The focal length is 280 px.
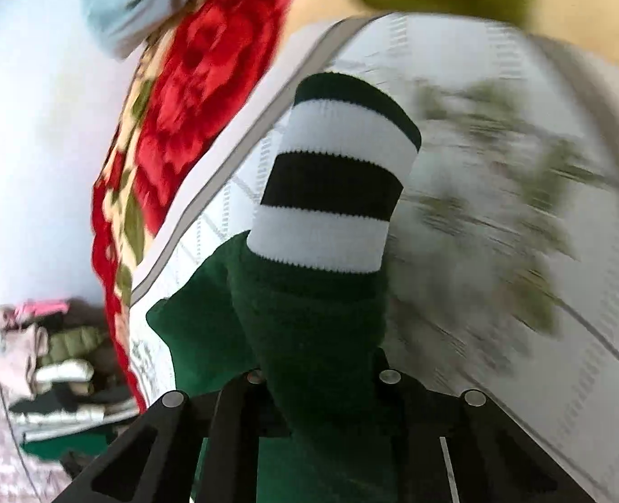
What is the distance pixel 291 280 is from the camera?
0.241 ft

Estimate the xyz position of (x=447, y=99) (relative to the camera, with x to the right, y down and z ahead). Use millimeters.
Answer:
(63, -71, 104)

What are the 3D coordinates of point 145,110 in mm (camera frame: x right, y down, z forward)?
(-341, -286, 444)

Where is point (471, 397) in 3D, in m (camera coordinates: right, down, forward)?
(0.048, 0.044, 0.065)

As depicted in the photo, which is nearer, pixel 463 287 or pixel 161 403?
pixel 161 403

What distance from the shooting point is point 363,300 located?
7.6 centimetres

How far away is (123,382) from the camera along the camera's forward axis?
1.27 metres

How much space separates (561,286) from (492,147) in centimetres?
6.7

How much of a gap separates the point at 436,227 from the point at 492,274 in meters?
0.03

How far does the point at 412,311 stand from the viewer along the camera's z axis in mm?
130

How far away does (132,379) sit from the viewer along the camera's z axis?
64.8 cm

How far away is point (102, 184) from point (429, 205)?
3.308ft

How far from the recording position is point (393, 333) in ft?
0.46

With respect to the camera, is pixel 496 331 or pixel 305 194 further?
pixel 496 331

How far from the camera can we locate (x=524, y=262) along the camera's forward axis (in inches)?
3.59

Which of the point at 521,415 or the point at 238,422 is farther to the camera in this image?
the point at 521,415

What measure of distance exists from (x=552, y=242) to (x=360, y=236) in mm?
86

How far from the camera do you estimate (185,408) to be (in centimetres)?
6.9

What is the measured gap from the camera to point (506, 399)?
93mm

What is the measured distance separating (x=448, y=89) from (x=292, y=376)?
13.6cm

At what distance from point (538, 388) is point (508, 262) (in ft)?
0.21
